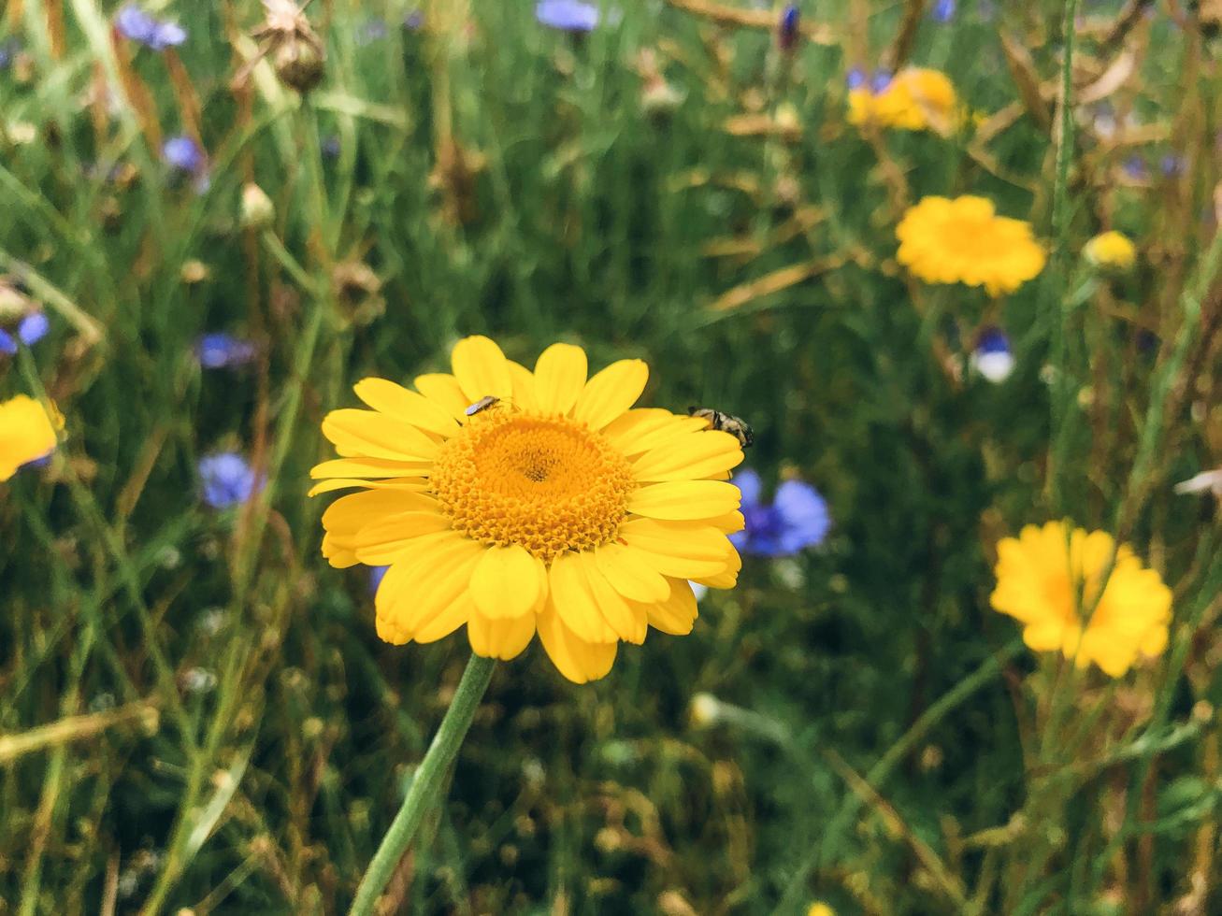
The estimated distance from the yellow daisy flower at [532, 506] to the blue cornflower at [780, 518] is 0.090 m.
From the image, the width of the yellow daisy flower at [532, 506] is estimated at 0.039 m.
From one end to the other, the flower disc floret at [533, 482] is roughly 0.018 m.
